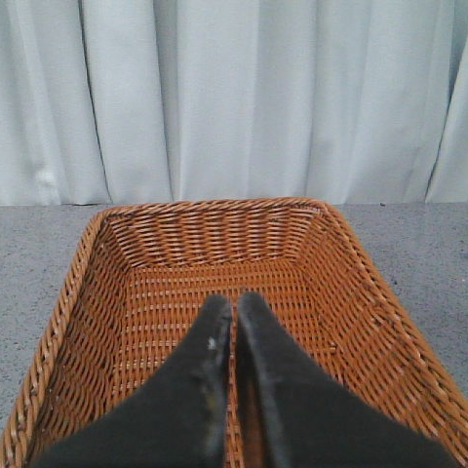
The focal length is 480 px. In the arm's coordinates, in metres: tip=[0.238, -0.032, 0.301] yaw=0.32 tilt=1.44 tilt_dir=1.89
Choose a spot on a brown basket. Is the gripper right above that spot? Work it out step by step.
Brown basket: at (357, 283)
Going straight down, the gripper lands: below the image
Offset right in the image ≈ 0.109 m
Offset up in the image ≈ 0.221 m
Image right, in the arm's axes = (cos(yaw), sin(yaw)) = (cos(0.32), sin(0.32)) = (0.949, 0.315)
Image up, in the arm's axes = (-sin(yaw), cos(yaw)) = (-0.315, 0.949)
Move = offset right × image right + offset up × image up = 0.109 × (0.949, 0.315) + 0.221 × (-0.315, 0.949) = (0.034, 0.244) m
New position = tip + move = (0.238, -0.032) + (0.034, 0.244) = (0.272, 0.212) m
Distance to move = √(0.034² + 0.244²) = 0.246 m
Lined up (within 0.02 m)? 0.246 ≥ 0.02, so no
